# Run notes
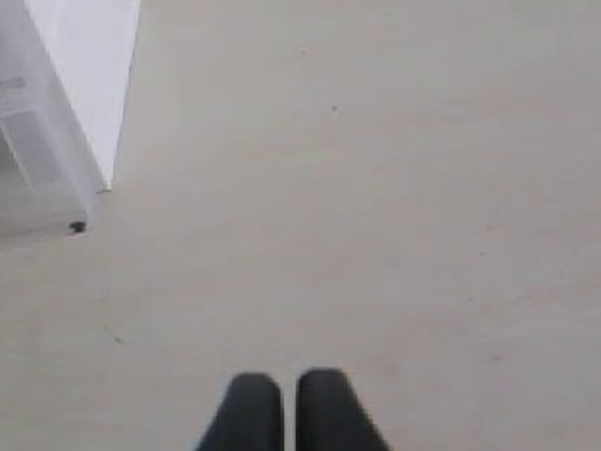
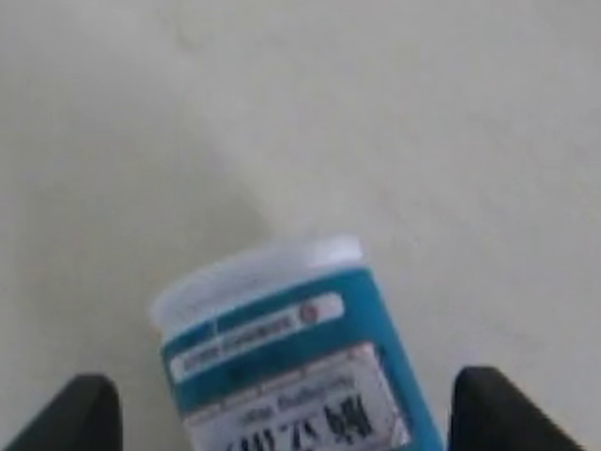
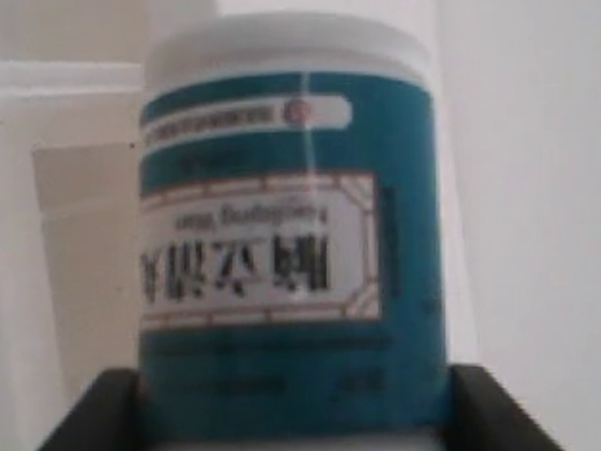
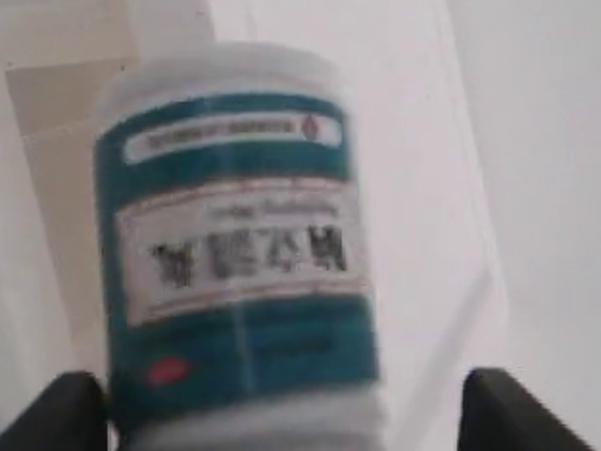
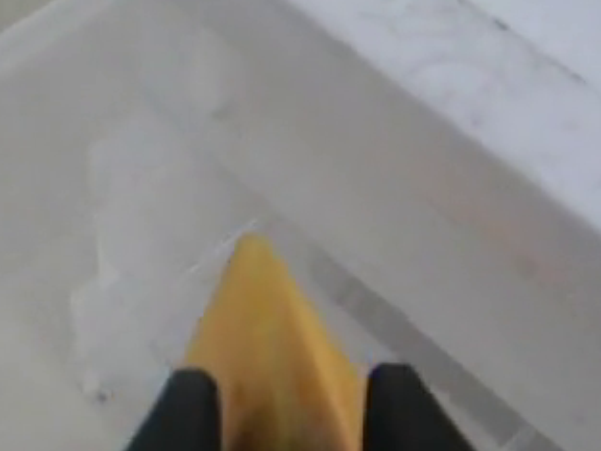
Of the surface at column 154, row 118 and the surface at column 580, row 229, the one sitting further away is the surface at column 154, row 118.
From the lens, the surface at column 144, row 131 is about 232 millimetres away.
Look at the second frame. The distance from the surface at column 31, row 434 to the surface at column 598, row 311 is 117 millimetres.
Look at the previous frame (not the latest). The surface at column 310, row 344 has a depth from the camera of 111 millimetres.
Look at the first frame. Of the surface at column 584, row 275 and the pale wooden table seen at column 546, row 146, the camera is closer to the surface at column 584, row 275.
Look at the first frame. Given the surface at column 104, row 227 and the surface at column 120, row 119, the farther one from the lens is the surface at column 120, row 119.
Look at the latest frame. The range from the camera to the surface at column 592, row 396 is 188 millimetres.
